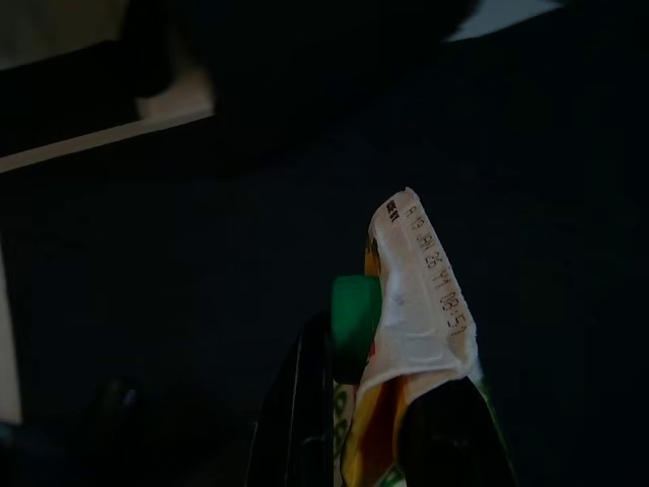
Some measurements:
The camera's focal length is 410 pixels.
1. What's the range from the camera to point (34, 386) (cm)?
64.1
2. Quick one: point (107, 127) or point (421, 383), which is farther out from the camera?
point (107, 127)
3. Depth ordering question: point (581, 351) in front of point (201, 120) relative to the camera? Write 1 for yes and 0 for no.
1
